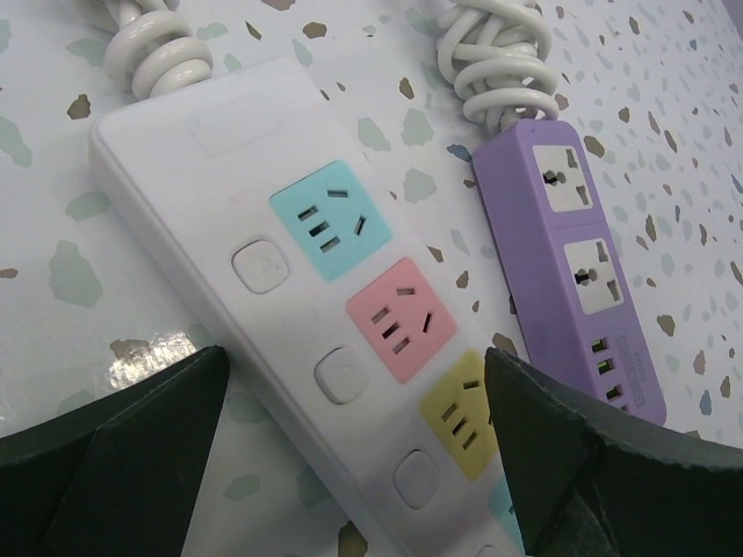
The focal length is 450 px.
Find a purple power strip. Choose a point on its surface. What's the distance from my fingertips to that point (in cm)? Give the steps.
Where the fingertips would meet: at (353, 357), depth: about 14.8 cm
Purple power strip: at (578, 322), depth: about 20.0 cm
Forward = object depth - fingertip depth = 20.0 - 14.8 = 5.2 cm
Right of the fingertips: about 9.7 cm
Down from the fingertips: about -0.7 cm
Straight-line distance = sqrt(forward^2 + right^2 + down^2) = sqrt(5.2^2 + 9.7^2 + (-0.7)^2) = 11.0 cm
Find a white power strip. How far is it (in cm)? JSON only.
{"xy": [238, 179], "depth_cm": 13.7}
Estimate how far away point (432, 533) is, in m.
0.14
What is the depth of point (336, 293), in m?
0.14
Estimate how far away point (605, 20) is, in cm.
36.8
